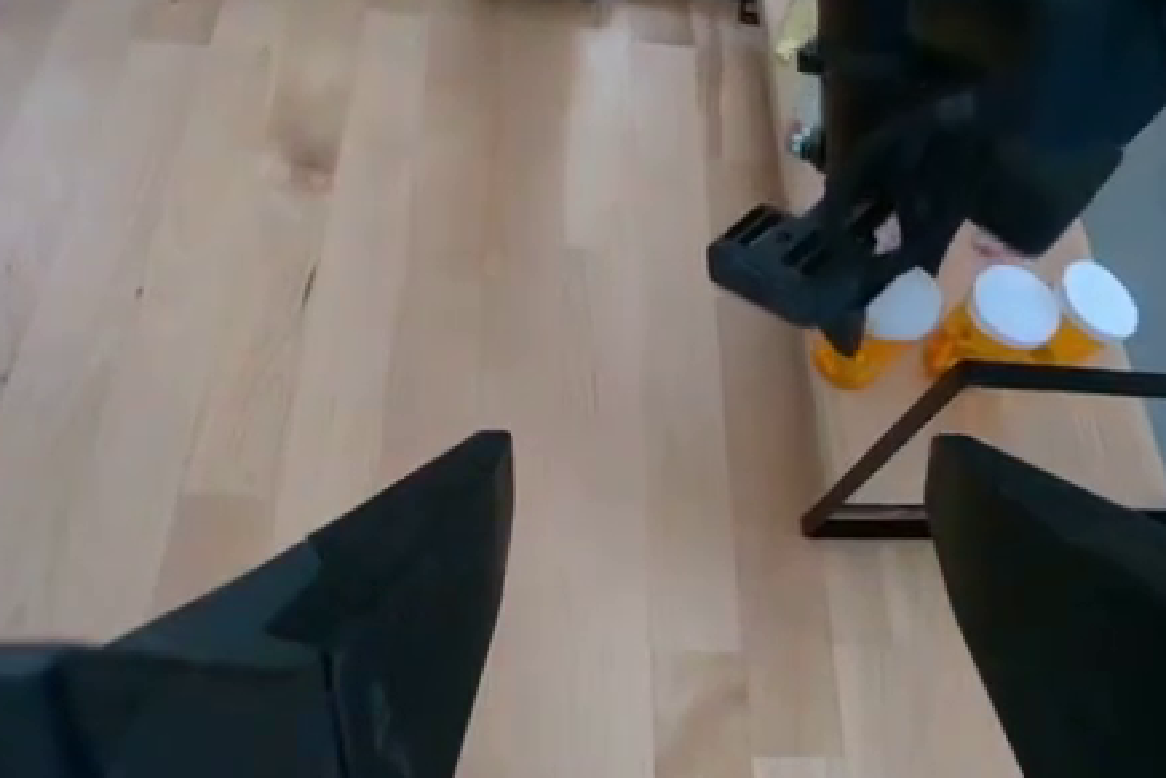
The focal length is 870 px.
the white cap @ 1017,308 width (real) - 4.5 centimeters
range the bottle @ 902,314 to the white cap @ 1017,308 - 6.6 centimeters
